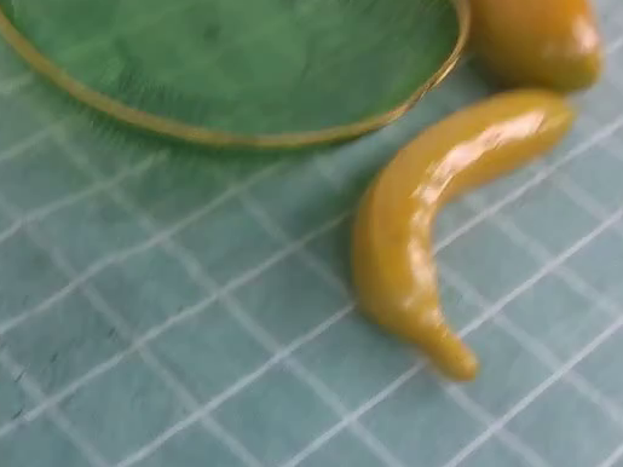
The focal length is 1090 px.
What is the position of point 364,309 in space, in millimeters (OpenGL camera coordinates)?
(24, -34, -502)

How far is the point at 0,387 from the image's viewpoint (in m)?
0.428

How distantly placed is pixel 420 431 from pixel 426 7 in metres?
0.240

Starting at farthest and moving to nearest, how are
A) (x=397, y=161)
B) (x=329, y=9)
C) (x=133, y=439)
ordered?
(x=329, y=9) → (x=397, y=161) → (x=133, y=439)

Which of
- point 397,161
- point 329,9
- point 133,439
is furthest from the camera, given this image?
point 329,9

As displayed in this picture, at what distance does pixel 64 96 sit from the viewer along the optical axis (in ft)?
1.815

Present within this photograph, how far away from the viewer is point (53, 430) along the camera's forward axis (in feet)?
1.382

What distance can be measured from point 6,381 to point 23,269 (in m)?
0.062

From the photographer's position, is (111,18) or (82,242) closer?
(82,242)

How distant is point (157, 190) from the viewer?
0.526 metres

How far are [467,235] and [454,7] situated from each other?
11.7 centimetres

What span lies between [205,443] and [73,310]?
8.4 cm

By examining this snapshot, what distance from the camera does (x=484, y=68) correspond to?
24.47 inches

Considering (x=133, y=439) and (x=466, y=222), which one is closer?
(x=133, y=439)

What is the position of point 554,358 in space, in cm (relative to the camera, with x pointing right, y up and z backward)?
(10.8, -5.7, -51.5)

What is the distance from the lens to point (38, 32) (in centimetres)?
56.8

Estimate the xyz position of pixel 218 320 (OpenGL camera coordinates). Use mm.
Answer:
(-40, -38, -481)

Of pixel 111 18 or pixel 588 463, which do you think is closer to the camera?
pixel 588 463

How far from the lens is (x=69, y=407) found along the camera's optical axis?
0.431 m

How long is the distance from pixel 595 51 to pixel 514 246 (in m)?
0.115

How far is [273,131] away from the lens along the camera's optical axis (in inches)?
21.24

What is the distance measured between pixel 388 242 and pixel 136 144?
0.145 m

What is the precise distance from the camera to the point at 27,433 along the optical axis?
416 millimetres
